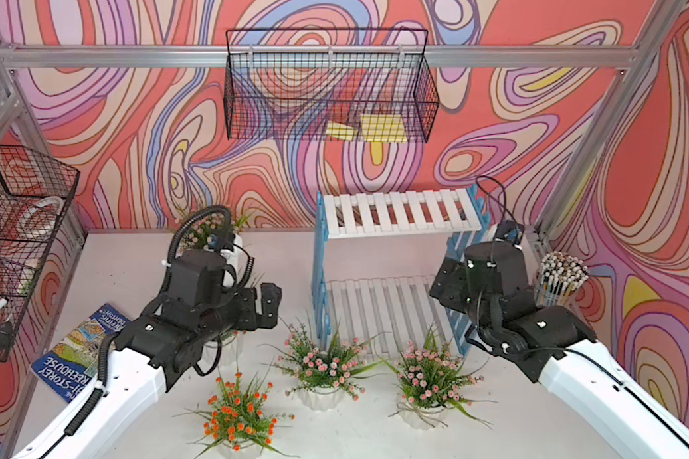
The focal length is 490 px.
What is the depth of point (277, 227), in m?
1.262
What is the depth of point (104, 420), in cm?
46.9
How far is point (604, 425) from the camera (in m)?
0.484
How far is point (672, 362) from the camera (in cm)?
85.6
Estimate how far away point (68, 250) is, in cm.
121.8
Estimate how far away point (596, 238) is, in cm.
107.3
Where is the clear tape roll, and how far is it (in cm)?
(40, 214), 89.1 cm
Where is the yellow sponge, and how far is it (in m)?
(373, 130), 0.850 m
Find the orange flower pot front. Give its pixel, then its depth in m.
(234, 425), 0.749 m
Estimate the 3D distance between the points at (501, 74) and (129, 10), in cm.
72.5
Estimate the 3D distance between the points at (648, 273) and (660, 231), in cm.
8.2
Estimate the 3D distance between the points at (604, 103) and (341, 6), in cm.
58.2
